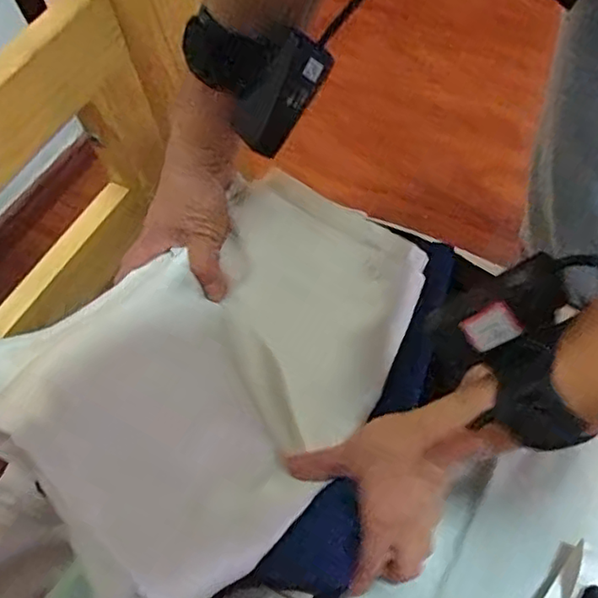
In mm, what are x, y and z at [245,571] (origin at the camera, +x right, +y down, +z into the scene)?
(-31, 163, 347)

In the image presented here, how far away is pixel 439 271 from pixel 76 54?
292mm

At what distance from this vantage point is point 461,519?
478 millimetres

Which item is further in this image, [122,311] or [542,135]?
[542,135]

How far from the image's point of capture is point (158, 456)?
1.170ft

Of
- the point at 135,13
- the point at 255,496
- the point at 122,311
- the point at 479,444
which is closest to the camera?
the point at 479,444

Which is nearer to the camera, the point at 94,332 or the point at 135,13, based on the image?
the point at 94,332

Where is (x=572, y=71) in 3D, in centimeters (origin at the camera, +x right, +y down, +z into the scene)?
(20.7, -16.9, 46.6)

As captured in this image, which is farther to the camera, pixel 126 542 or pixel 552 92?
pixel 552 92

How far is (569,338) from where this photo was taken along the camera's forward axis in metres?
0.277

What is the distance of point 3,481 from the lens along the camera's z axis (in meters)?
0.540

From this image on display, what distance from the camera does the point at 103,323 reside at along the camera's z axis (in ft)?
1.306

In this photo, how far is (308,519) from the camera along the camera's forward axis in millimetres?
376

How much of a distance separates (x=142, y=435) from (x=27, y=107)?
0.769ft

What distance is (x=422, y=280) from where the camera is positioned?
40.7 cm

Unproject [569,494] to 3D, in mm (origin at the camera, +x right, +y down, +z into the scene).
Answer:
(225, 163, 473)

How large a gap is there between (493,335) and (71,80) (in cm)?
34.5

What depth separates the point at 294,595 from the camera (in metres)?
0.358

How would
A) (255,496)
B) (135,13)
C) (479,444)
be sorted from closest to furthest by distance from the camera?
(479,444) → (255,496) → (135,13)

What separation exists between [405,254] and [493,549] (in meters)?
0.256

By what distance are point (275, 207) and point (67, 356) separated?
0.182 meters

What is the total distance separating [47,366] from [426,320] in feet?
0.801

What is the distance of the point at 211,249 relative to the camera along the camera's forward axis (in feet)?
1.507
